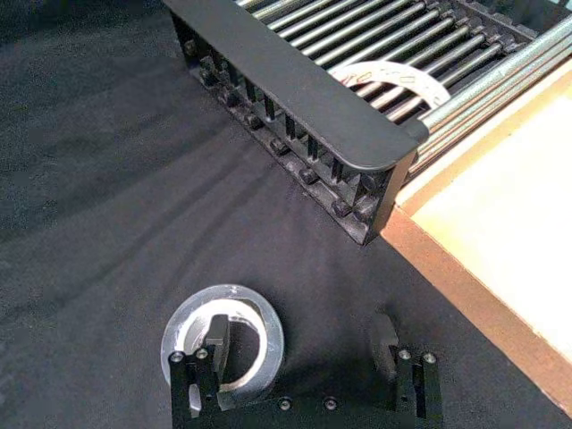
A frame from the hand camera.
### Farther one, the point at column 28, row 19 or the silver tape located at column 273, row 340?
the point at column 28, row 19

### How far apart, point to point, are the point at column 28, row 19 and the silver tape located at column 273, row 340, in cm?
about 41.3 centimeters

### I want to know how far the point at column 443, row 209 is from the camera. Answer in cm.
about 22.4 centimeters

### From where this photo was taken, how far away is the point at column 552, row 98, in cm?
about 25.6 centimeters

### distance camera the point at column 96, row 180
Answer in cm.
about 25.0 centimeters

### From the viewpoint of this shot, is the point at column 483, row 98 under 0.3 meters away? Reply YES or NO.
YES

